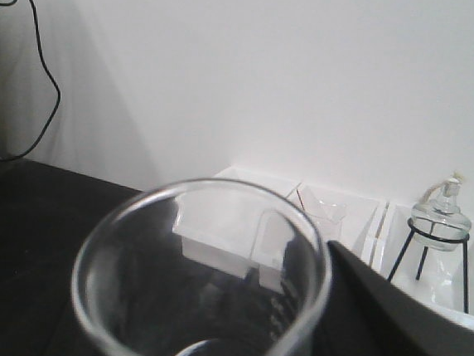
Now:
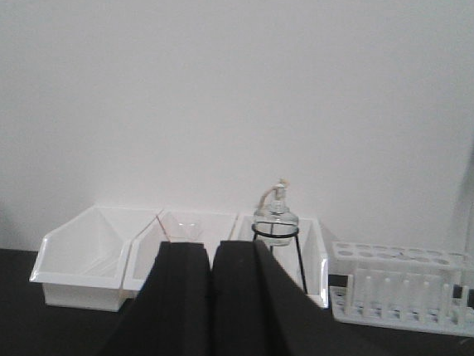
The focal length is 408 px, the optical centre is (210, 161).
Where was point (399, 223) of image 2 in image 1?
out of view
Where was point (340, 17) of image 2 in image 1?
out of view
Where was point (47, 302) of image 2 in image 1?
[184, 254]
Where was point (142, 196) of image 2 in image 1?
[281, 164]
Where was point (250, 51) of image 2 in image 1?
[440, 13]
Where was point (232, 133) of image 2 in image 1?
[397, 109]
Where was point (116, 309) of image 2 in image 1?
[243, 277]
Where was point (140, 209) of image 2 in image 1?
[277, 178]
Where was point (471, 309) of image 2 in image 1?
out of view
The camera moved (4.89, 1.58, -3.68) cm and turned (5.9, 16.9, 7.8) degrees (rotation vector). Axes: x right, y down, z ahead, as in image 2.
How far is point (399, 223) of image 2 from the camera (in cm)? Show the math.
Same point in image 1: out of view, so can't triangulate
Estimated depth ≈ 77.8 cm
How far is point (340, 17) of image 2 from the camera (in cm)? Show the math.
Same point in image 1: out of view, so can't triangulate
Estimated depth ≈ 72.9 cm
